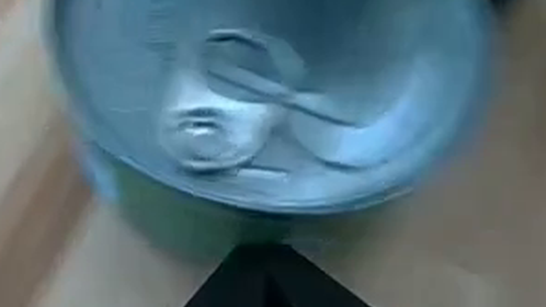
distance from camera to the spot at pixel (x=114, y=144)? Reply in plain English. The spot at pixel (x=114, y=144) sits 3.6 in from the camera.
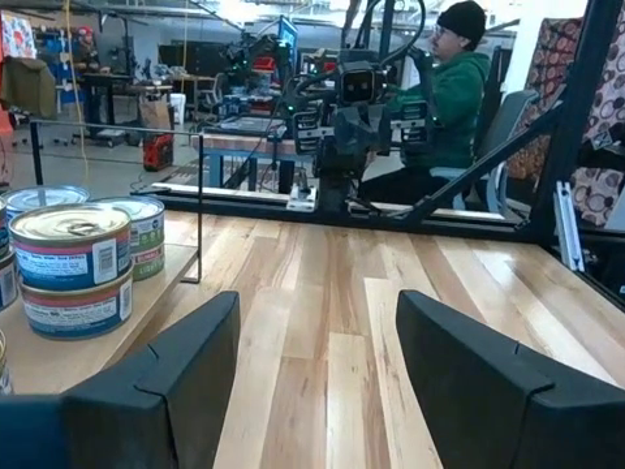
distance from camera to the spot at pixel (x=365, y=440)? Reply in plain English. The spot at pixel (x=365, y=440) sits 11.9 in from the camera.
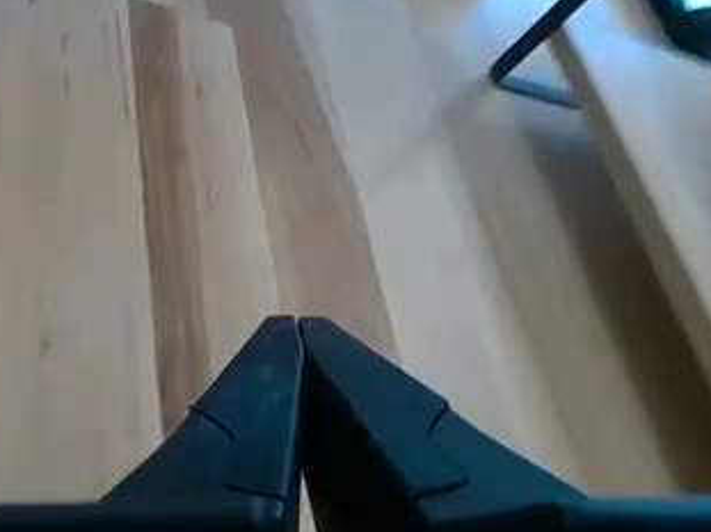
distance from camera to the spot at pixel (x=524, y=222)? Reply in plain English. The spot at pixel (x=524, y=222) sits 13.3 in from the camera.
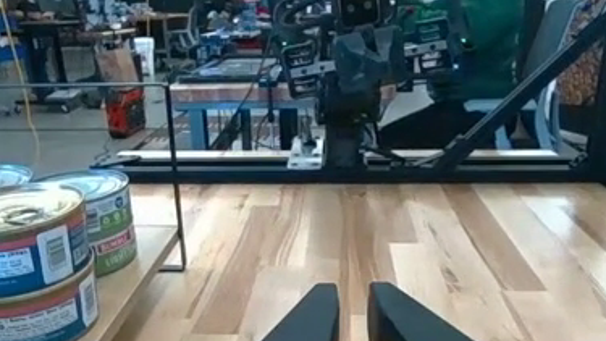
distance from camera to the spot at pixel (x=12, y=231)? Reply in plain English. The spot at pixel (x=12, y=231) sits 11.4 in from the camera.
